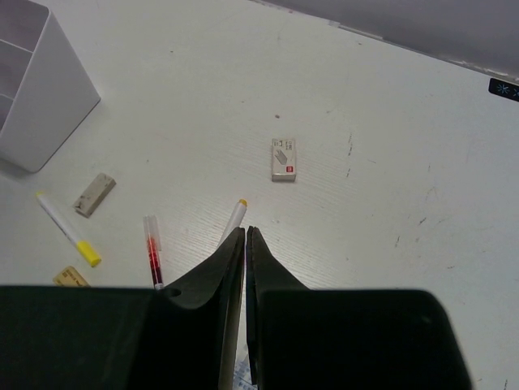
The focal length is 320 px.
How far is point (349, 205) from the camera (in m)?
0.394
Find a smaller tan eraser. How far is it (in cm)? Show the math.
Location: (103, 183)
Edge pixels: (79, 213), (109, 176)
Size in pixels = sqrt((109 - 79)**2 + (213 - 176)**2) = 48 px
Actual size ~ 5.6 cm
Distance from the camera = focal length * actual size / size in pixels = 320 * 5.6 / 48 = 37.3 cm
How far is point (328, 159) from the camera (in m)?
0.422
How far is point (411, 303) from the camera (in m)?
0.034
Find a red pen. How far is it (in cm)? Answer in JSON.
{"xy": [152, 236], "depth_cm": 37.2}
